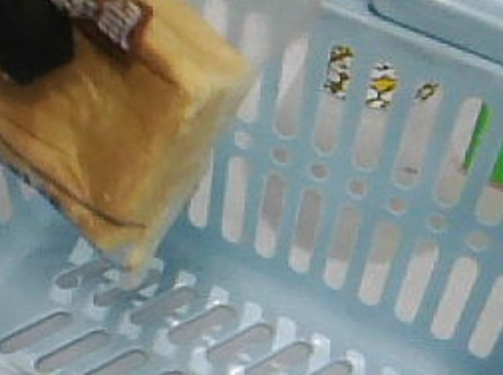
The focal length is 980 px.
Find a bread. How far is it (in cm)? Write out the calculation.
Location: (116, 129)
Endpoints: (26, 175), (188, 5)
Size in pixels = √((188 - 26)² + (175 - 5)²) = 235 px
Real size ≈ 7.7 cm
Depth = focal length × real size / size in pixels = 980 × 7.7 / 235 = 32.1 cm
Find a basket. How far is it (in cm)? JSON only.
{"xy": [406, 334], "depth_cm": 46.8}
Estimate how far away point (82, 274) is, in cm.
49.6
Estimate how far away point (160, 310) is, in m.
0.486
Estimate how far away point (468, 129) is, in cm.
38.7
